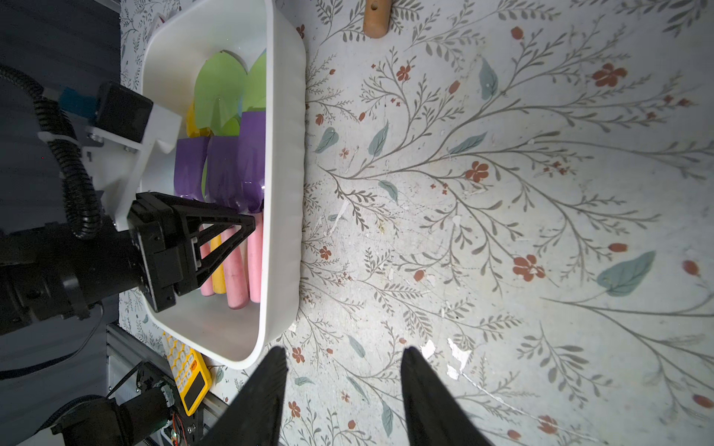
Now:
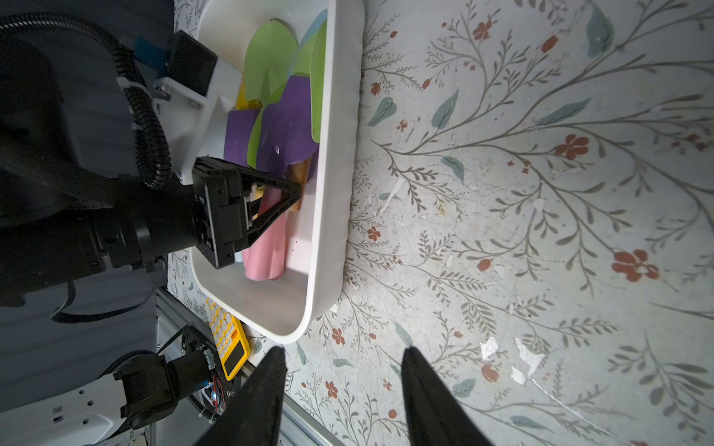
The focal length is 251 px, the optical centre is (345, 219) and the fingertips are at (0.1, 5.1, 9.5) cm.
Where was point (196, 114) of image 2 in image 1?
[132, 158]
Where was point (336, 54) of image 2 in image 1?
[276, 93]
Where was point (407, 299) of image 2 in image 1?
[358, 312]
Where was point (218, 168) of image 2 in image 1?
[154, 211]
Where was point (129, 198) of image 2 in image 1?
[54, 249]
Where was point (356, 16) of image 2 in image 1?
[296, 56]
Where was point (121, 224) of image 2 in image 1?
[45, 278]
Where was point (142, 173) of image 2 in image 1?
[71, 222]
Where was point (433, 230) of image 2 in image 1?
[375, 247]
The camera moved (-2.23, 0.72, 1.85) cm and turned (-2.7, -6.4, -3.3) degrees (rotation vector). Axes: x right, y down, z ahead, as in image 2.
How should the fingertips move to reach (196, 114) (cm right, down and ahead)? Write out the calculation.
In image 1: (132, 158)
Lens distortion: small, but non-square pixels can throw off triangulation
Depth by eye ≈ 18.4 cm
Right of the camera ≈ -10.9 cm
Down from the camera ≈ -7.2 cm
Offset = (right, down, depth) − fingertips = (-10.9, -7.2, 18.4) − (0.1, 5.1, 9.5) = (-11.0, -12.3, 8.9) cm
Between the fingers? no
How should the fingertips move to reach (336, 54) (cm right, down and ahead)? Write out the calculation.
In image 1: (276, 93)
Lens distortion: small
With the camera's turn undone = (276, 93) rotated by (2.7, 6.4, 3.3) degrees = (312, 78)
Parallax in x = 312 − 336 = -24 px
Pixels from centre = 312 − 345 = -33 px
Depth = (focal length × move right − pixels from centre × move ahead) / parallax = (251 × (-2.23) − (-33) × 1.85) / (-24) = (-559.73 − (-61.05)) / (-24) = -498.68 / (-24) = 20.8 cm
Right of the camera ≈ -0.8 cm
Down from the camera ≈ -12.7 cm
Offset = (right, down, depth) − fingertips = (-0.8, -12.7, 20.8) − (0.1, 5.1, 9.5) = (-0.9, -17.8, 11.3) cm
Between the fingers? no
